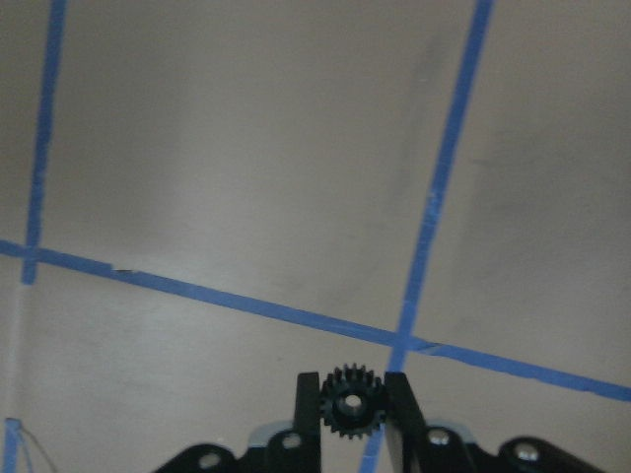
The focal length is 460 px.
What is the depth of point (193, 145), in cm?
28.1
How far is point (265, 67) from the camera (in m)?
0.27
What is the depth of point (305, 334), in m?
0.30
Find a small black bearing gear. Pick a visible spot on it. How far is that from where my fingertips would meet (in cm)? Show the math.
Where the fingertips would meet: pixel (351, 401), depth ≈ 16.0 cm
Small black bearing gear: pixel (353, 398), depth ≈ 14.3 cm
Forward = object depth - fingertip depth = 14.3 - 16.0 = -1.7 cm
Right of the fingertips ≈ -0.1 cm
Down from the fingertips ≈ -0.7 cm
Distance = √(forward² + right² + down²) = √((-1.7)² + (-0.1)² + (-0.7)²) = 1.8 cm
